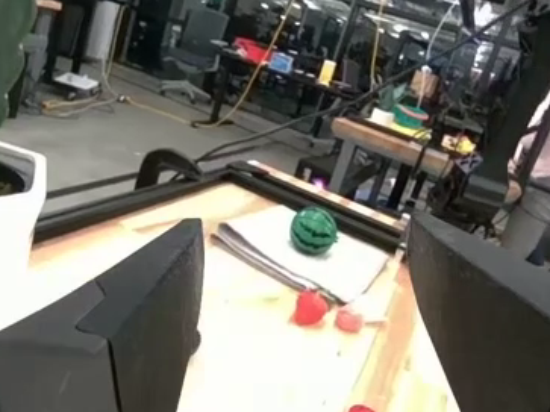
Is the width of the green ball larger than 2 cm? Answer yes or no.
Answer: yes
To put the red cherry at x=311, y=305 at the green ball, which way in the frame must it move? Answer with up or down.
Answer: up
